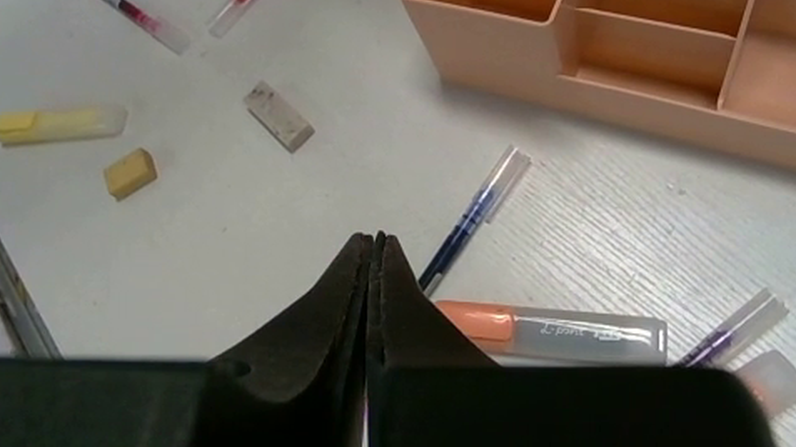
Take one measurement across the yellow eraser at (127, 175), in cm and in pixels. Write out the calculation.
Actual size ≈ 3.7 cm
Opposite edges: (106, 188), (152, 160)
Size in the image = √((152 - 106)² + (188 - 160)²) = 54 px
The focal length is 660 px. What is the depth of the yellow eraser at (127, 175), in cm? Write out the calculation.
Distance from the camera = focal length × actual size / size in the image = 660 × 3.7 / 54 = 45.2 cm
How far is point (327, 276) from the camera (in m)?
0.117
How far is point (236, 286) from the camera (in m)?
0.403
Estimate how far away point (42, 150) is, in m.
0.500
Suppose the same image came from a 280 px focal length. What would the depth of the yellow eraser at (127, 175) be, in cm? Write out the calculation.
Distance from the camera = focal length × actual size / size in the image = 280 × 3.7 / 54 = 19.2 cm
